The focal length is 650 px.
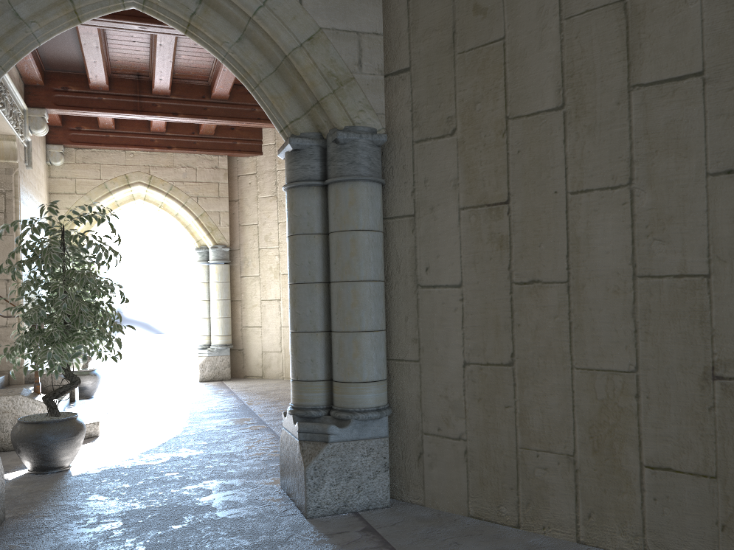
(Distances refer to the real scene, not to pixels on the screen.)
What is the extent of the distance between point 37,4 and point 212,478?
245 cm

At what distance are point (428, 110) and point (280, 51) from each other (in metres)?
0.72

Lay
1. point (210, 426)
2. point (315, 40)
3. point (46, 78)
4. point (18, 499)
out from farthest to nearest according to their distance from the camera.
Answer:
point (46, 78) → point (210, 426) → point (18, 499) → point (315, 40)

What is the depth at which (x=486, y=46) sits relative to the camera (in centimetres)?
281

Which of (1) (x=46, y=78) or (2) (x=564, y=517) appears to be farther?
(1) (x=46, y=78)

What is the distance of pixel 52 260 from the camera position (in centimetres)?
390

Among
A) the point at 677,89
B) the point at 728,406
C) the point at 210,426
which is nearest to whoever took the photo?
the point at 728,406

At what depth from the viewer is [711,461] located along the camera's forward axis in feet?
7.12

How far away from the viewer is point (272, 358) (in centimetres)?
851

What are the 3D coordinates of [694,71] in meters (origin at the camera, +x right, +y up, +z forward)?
(1.11, 0.69, 2.25)

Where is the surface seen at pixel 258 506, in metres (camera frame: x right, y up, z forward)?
(-0.52, -1.10, 3.06)

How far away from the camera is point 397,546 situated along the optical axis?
250cm

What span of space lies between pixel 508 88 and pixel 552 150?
13.6 inches

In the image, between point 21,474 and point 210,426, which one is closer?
point 21,474

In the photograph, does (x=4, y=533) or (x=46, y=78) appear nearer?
(x=4, y=533)

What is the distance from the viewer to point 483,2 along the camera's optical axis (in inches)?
111

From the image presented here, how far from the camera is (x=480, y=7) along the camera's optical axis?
2.84 m

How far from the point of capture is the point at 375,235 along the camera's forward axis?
3035mm

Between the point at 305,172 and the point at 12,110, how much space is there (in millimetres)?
3790

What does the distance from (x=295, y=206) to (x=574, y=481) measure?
1729 millimetres

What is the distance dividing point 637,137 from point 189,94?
5540mm

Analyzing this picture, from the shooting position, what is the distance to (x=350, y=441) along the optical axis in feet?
9.64

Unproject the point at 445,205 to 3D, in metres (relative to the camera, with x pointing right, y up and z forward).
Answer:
(0.35, 0.31, 2.94)
